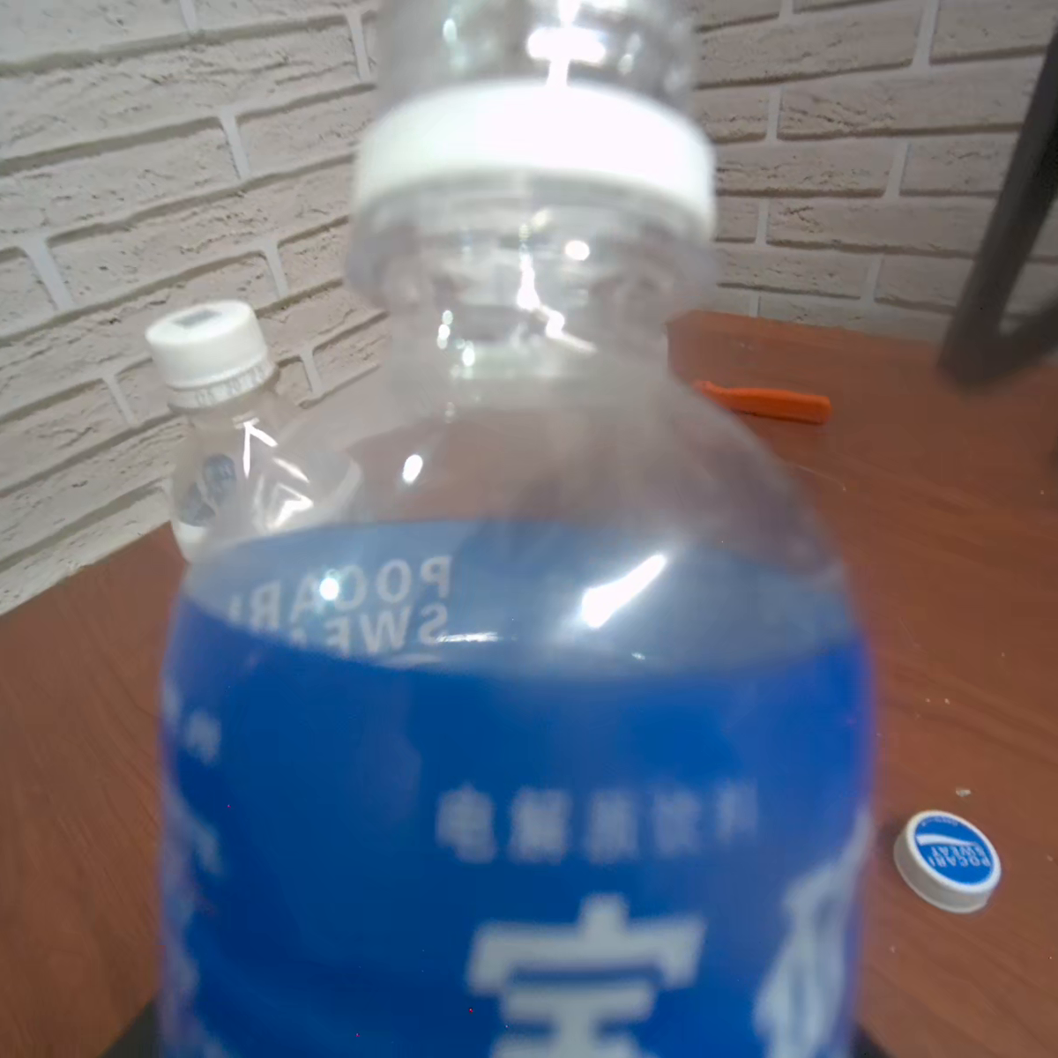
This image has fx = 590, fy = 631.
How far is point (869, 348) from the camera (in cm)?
57.0
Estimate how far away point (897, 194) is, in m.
0.561
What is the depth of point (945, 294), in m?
0.570
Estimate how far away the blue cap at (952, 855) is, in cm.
22.7
